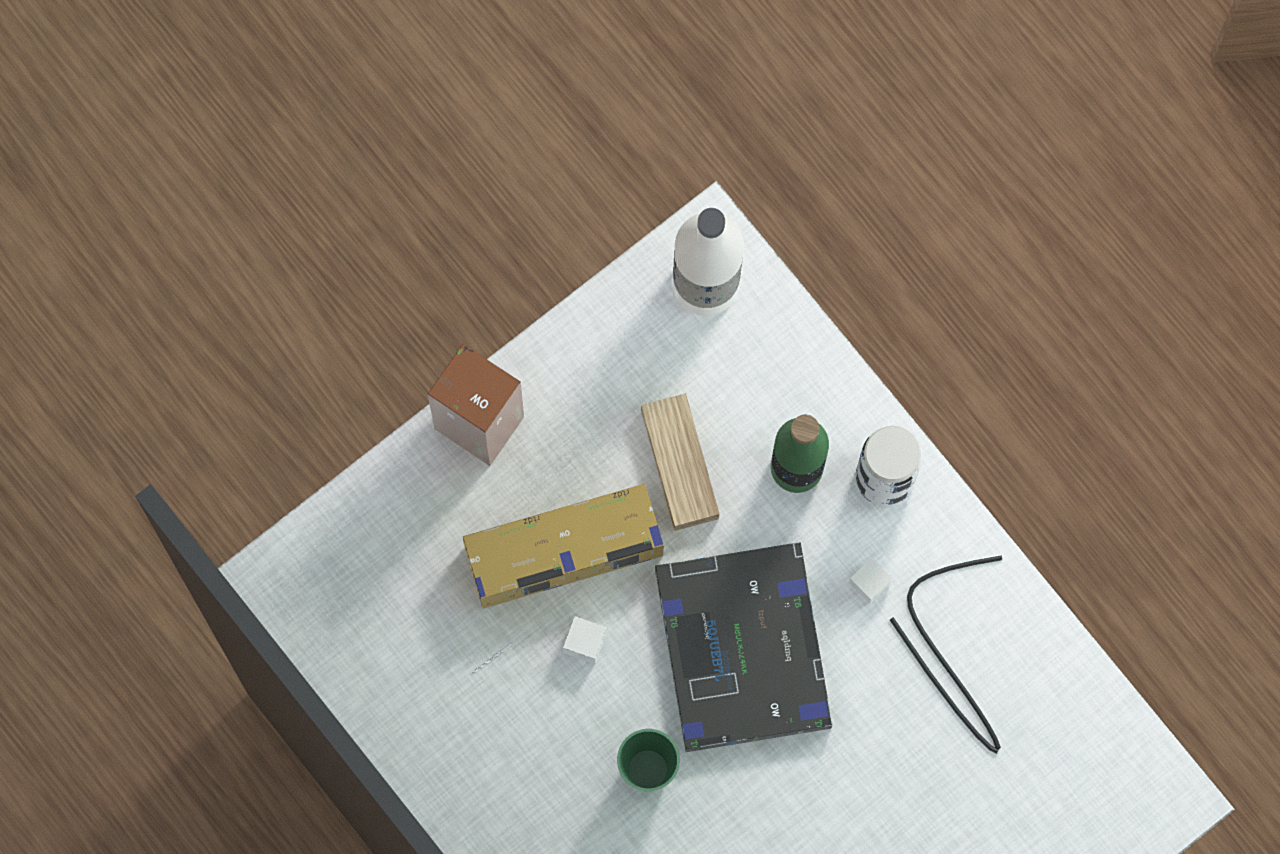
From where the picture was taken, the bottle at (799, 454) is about 5.10 metres away.
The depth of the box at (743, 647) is 5.20 metres.
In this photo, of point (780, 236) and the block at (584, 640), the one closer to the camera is the block at (584, 640).
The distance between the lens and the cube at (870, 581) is 5.21 metres.
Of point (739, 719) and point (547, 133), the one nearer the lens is point (739, 719).
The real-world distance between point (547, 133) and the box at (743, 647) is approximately 1.30 metres.
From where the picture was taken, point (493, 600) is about 5.20 metres away.
